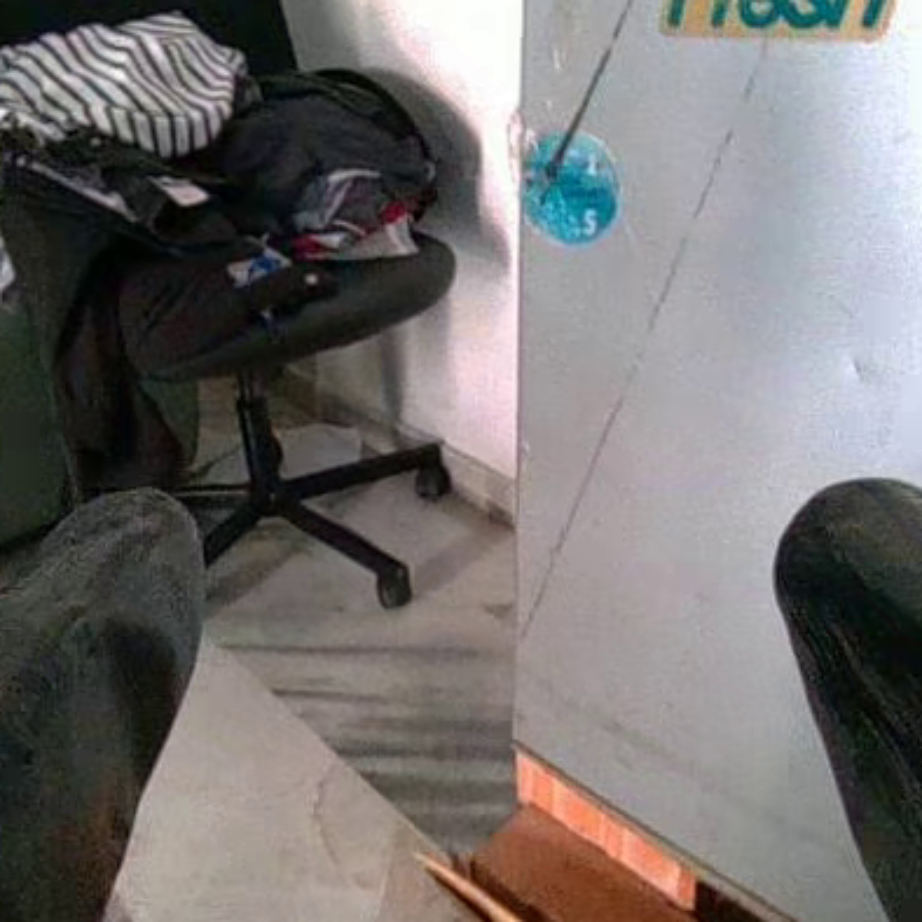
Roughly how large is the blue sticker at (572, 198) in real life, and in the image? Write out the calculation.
Real size ≈ 5.7 cm
Opposite edges: (572, 139), (572, 242)
Size in pixels = 242 - 139 = 103 px
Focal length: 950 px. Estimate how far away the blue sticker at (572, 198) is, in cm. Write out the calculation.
Depth = focal length · real size / size in pixels = 950 · 5.7 / 103 = 52.6 cm
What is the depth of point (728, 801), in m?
0.651
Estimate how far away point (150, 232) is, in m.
1.004
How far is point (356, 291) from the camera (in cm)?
111.2
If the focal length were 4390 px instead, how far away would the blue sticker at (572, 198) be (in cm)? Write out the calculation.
Depth = focal length · real size / size in pixels = 4390 · 5.7 / 103 = 242.9 cm
